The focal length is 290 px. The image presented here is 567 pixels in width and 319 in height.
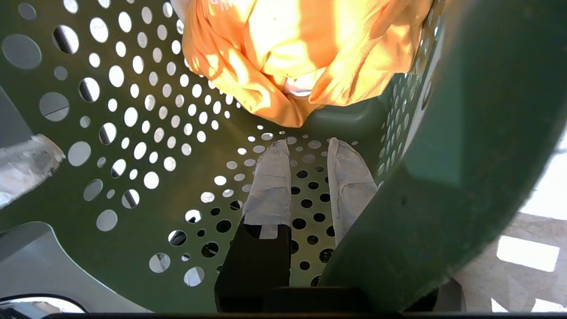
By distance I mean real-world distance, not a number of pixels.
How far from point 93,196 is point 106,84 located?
0.076 metres

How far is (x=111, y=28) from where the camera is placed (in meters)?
0.192

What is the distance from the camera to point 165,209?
8.97 inches

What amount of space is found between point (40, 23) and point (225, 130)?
172mm

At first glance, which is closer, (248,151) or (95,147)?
(95,147)

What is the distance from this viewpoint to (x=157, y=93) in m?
0.235

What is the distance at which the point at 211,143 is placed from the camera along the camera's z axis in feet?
0.939

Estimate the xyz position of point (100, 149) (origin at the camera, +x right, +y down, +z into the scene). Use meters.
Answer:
(-0.127, -0.007, 0.193)

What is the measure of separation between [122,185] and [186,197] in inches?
2.00

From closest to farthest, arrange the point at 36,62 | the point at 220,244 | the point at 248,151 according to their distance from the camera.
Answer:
the point at 36,62, the point at 220,244, the point at 248,151

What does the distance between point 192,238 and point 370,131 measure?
0.255 meters

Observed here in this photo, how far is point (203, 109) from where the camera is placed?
283 mm

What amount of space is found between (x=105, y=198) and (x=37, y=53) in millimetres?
94

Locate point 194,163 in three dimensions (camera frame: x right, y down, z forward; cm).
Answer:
(-8.6, 0.3, 26.5)

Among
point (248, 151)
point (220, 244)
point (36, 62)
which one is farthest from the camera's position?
point (248, 151)

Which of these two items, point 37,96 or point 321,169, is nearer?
point 37,96

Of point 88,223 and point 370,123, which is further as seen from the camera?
point 370,123

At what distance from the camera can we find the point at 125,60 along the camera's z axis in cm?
20.5

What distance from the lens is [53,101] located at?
165 mm

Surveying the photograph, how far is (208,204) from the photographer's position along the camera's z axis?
0.246 metres

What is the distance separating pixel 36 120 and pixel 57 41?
0.156 feet

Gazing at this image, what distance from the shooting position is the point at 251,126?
340mm

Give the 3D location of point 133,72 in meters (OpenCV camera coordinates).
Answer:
(-0.115, -0.066, 0.213)
